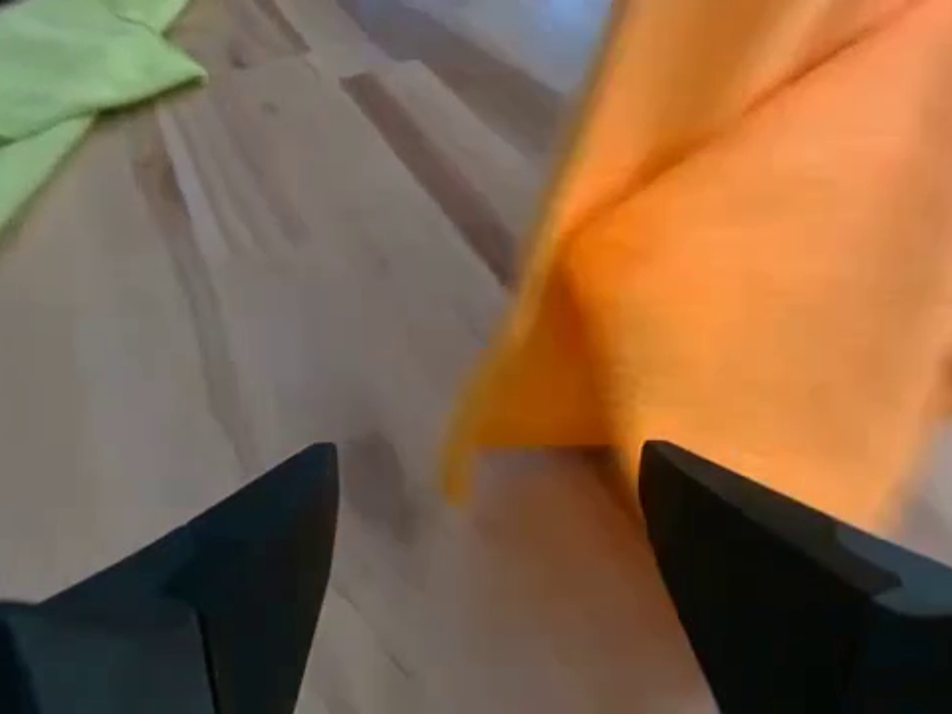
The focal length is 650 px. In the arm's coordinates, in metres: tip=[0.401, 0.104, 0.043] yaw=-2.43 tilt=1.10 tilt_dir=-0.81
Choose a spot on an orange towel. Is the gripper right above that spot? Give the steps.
Orange towel: pixel (748, 324)
Going straight down, the gripper lands at: (500, 593)
Gap right in the image: about 0.056 m
Gap up in the image: about 0.039 m
Image right, in the arm's axes = (cos(yaw), sin(yaw)) = (cos(-2.43), sin(-2.43)) = (-0.757, -0.653)
Image up, in the arm's axes = (-sin(yaw), cos(yaw)) = (0.653, -0.757)
Move = gap right * image right + gap up * image up = 0.056 * (-0.757, -0.653) + 0.039 * (0.653, -0.757) = (-0.017, -0.066) m
Goal = tip + move = (0.401, 0.104) + (-0.017, -0.066) = (0.384, 0.038) m
Length of the move = sqrt((-0.017)^2 + (-0.066)^2) = 0.068 m
Lined up (within 0.02 m)? 0.068 >= 0.02, so no
